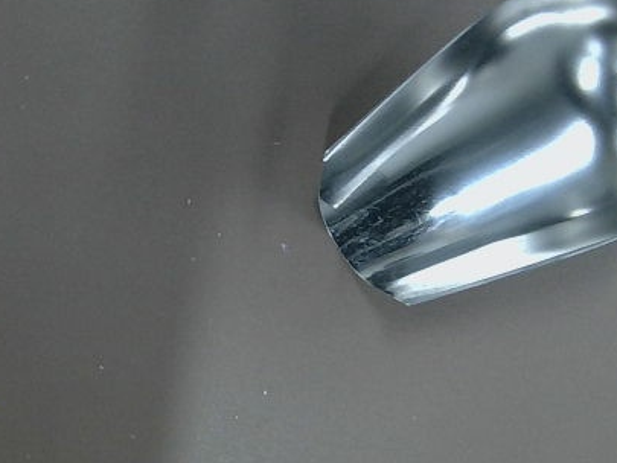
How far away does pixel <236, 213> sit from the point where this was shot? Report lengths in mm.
Somewhere near 295 mm.
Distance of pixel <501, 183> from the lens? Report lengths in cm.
It's about 27.7 cm away.
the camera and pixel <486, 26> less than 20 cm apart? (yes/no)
No.
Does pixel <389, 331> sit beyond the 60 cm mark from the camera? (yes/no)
No.
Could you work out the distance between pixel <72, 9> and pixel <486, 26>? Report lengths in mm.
That's roughly 165 mm.
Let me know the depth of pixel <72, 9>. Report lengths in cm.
The camera is 29.1 cm from pixel <72, 9>.
